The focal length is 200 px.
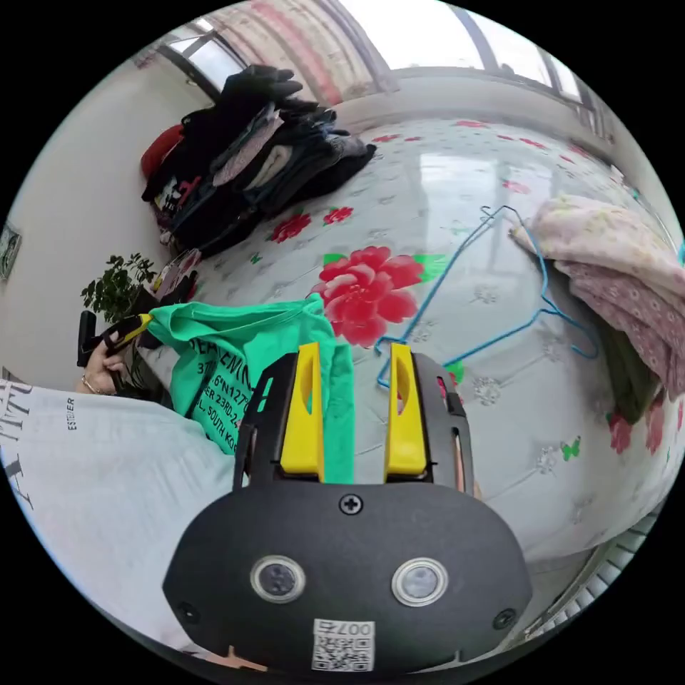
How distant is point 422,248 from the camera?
12.30 inches

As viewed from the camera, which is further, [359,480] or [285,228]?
[285,228]

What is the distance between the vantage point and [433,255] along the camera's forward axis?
299mm

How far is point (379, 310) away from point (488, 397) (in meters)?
0.192

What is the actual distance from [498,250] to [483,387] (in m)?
0.238

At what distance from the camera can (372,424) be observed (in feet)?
0.783

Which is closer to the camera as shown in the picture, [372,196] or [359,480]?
[359,480]

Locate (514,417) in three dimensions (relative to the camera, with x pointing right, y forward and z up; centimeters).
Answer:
(20.2, 17.5, -8.0)

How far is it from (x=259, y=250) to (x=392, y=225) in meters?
0.400

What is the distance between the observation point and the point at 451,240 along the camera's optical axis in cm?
29.7

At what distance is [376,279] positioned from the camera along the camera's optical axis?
1.059 ft

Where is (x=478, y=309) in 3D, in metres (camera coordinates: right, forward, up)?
(0.189, 0.238, 0.055)

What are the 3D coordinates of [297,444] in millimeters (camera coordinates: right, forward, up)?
(-15, 65, -34)

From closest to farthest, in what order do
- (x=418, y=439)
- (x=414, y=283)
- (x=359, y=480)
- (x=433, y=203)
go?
(x=418, y=439) < (x=359, y=480) < (x=414, y=283) < (x=433, y=203)

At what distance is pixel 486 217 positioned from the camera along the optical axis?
0.286 meters

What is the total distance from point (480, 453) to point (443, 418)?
18.3 centimetres

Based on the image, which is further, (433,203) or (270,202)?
(270,202)

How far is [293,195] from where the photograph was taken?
0.546 m

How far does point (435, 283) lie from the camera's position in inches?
10.94

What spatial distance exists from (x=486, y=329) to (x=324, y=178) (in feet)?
1.992

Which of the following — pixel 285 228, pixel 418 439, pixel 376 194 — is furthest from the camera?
pixel 285 228

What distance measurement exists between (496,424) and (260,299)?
482mm

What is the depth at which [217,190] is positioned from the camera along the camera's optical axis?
470 mm
